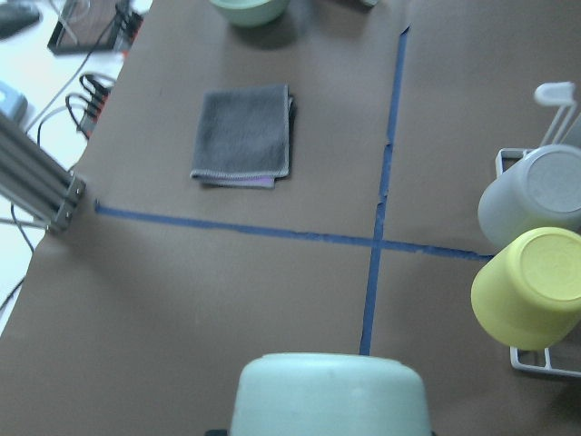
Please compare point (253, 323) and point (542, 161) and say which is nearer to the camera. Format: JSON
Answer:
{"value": "point (542, 161)"}
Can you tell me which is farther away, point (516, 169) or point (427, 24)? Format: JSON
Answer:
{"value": "point (427, 24)"}
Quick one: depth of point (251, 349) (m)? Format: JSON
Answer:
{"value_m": 0.407}
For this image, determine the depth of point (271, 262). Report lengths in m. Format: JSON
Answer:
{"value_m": 0.437}
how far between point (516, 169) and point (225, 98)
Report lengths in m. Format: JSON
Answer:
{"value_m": 0.328}
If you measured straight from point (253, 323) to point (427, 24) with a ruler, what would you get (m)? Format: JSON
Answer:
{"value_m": 0.419}
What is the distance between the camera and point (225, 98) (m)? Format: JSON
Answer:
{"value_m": 0.503}
